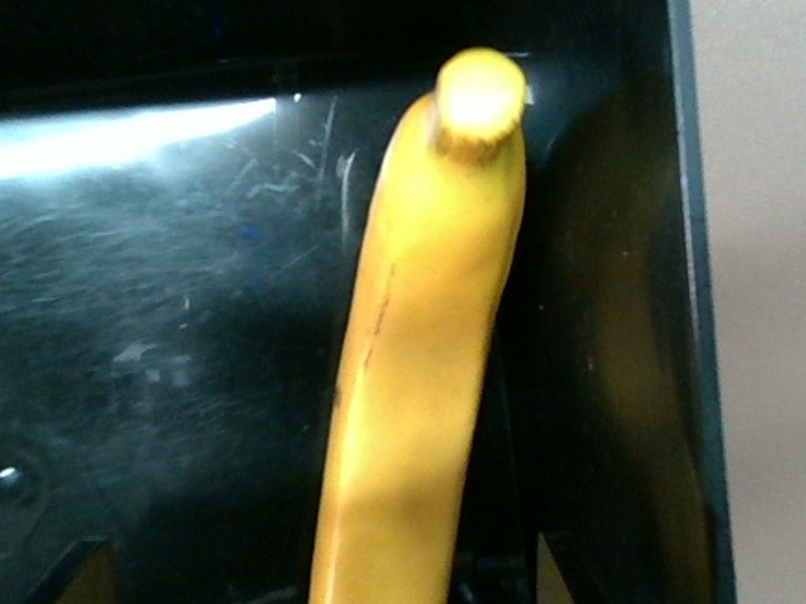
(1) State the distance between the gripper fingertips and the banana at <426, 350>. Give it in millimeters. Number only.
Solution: 53
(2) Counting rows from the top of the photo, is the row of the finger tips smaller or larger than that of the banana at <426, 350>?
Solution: larger
